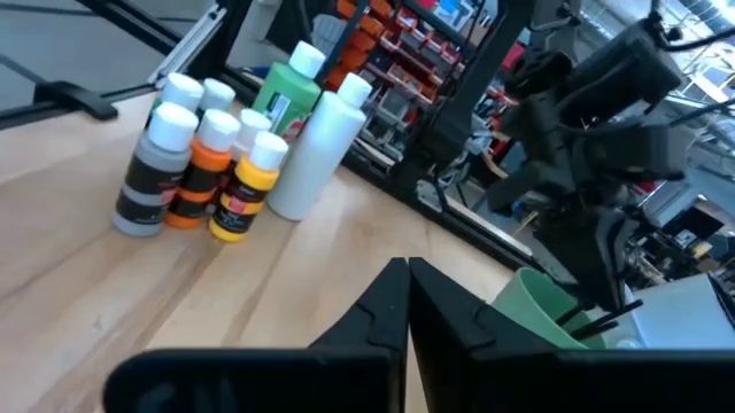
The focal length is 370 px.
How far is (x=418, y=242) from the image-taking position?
1.806 ft

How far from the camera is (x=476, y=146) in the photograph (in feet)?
6.86

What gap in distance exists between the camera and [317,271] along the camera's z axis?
367 millimetres

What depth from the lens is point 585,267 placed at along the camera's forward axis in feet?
0.97

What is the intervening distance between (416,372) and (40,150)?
35.6 cm

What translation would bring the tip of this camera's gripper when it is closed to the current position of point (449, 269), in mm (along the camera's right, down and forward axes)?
(106, 68, 433)

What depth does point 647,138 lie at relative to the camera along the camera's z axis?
28.1 centimetres

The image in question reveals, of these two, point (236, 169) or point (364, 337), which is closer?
point (364, 337)

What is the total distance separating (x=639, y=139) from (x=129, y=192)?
376 millimetres

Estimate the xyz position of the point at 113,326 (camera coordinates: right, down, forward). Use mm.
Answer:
(-151, 69, 218)

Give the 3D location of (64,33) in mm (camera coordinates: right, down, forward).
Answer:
(-1682, -970, 2054)

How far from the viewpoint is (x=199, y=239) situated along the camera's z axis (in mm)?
311

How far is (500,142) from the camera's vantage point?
2208 millimetres

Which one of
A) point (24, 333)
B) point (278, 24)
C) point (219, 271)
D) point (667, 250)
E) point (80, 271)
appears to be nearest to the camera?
point (24, 333)

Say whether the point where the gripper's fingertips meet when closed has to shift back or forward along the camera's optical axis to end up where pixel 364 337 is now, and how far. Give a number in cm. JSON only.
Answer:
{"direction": "back", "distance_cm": 4.8}

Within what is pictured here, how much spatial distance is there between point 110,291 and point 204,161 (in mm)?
106

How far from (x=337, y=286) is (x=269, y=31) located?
12.189 ft

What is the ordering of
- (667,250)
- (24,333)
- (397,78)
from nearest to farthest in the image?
(24,333)
(397,78)
(667,250)

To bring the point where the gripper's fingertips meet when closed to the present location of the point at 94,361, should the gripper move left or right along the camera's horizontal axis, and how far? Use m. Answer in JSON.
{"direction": "left", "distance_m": 0.158}

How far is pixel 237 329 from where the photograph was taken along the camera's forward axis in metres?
0.26

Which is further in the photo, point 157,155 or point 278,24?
point 278,24

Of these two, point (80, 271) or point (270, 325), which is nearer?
point (80, 271)

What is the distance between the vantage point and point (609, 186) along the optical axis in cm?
31.0

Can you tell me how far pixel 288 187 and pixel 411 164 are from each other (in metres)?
0.28

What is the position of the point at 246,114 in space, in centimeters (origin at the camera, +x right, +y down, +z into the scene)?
(-10.2, -7.9, 31.2)

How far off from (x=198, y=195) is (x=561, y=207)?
292 mm

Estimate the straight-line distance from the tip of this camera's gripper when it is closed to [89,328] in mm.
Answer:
203
